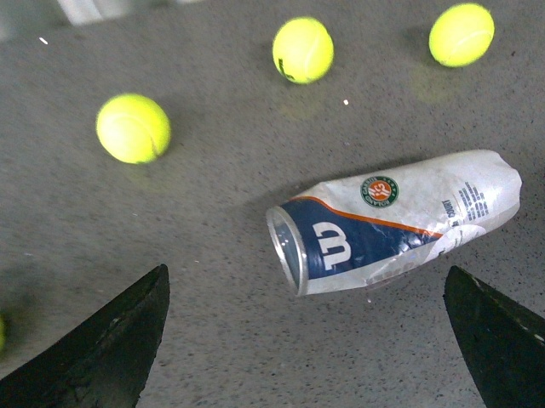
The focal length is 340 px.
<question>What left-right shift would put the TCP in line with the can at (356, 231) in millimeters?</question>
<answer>54 mm right</answer>
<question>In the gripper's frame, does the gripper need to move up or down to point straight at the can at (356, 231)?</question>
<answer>down</answer>
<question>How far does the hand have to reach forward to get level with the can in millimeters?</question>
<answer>131 mm</answer>
